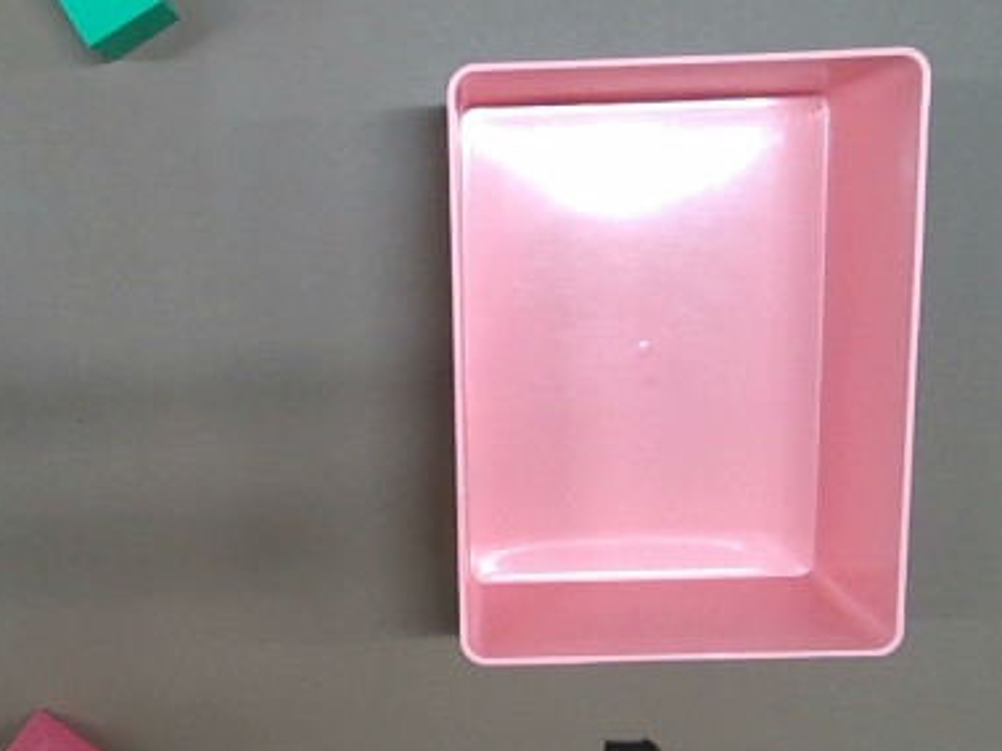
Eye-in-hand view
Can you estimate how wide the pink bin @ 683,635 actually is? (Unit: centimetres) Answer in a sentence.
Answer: The pink bin @ 683,635 is roughly 25.5 centimetres across.
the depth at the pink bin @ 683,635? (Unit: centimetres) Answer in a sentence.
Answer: The camera is separated from the pink bin @ 683,635 by 58.2 centimetres.
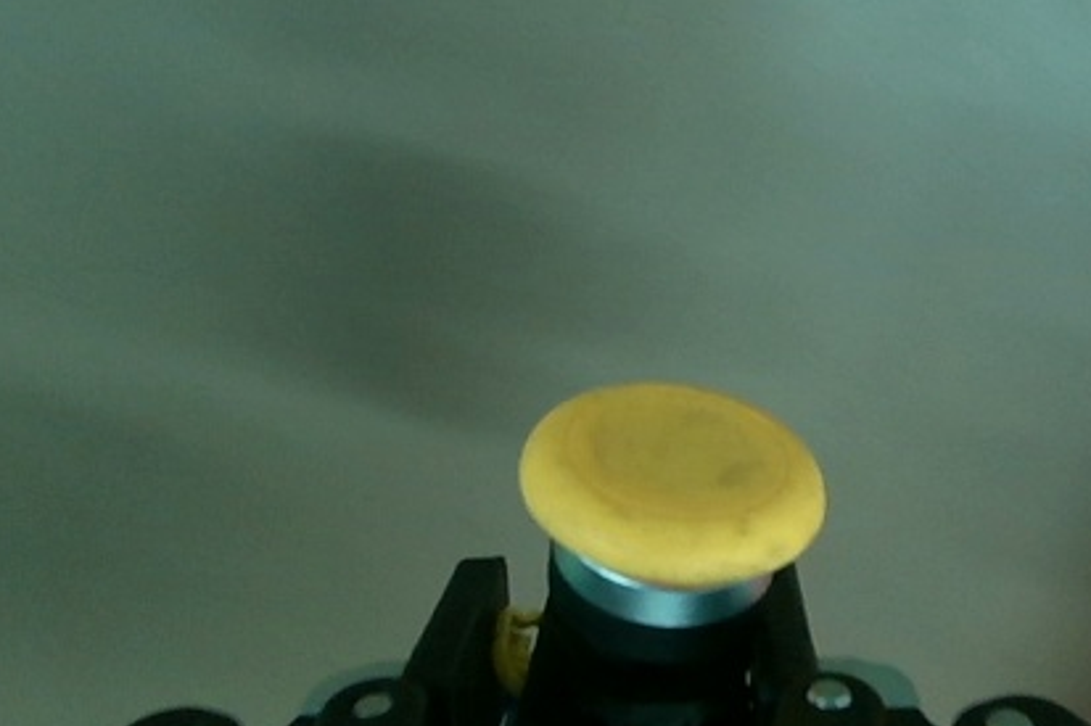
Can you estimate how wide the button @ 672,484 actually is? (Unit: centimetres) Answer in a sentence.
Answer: The button @ 672,484 is roughly 4.0 centimetres across.
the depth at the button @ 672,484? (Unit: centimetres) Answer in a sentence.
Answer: The camera is separated from the button @ 672,484 by 12.9 centimetres.
